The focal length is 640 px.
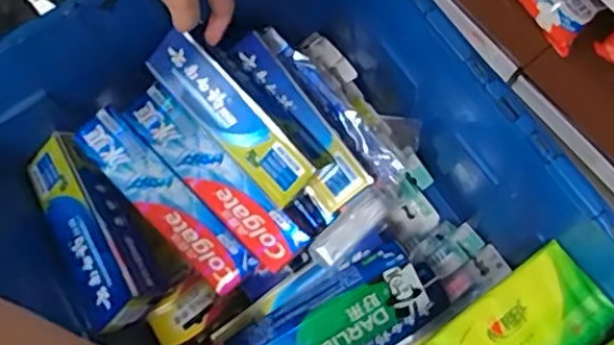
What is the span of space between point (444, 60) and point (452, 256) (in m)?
0.269

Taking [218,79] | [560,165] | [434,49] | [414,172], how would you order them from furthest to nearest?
[414,172] > [218,79] > [434,49] > [560,165]

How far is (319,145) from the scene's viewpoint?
61.1cm

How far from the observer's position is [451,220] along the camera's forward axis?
73.4 centimetres

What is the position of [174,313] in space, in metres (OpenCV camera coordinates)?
(-0.126, 0.136, 0.680)

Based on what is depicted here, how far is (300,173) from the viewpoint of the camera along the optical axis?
0.571 m

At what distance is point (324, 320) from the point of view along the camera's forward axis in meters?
0.591

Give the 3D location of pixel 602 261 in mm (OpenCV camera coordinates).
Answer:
(230, 70, 477)

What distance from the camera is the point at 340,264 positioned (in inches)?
24.72

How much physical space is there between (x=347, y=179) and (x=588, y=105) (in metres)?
0.654

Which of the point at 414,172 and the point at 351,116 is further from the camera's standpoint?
the point at 414,172

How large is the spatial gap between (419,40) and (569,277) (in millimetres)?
234

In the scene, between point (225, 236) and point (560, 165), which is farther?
point (225, 236)

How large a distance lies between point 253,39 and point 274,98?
0.066m

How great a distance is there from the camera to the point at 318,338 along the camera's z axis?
0.595 metres

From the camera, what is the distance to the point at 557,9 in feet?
3.310

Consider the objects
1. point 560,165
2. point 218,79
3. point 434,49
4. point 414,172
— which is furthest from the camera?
point 414,172

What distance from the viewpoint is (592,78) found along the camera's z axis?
3.495ft

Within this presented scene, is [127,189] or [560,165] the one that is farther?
[127,189]

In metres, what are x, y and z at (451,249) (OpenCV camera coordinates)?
(0.162, 0.086, 0.707)

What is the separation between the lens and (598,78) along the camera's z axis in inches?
42.03

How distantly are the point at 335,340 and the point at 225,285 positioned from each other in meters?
0.111

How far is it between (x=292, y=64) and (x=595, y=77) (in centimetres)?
66.4
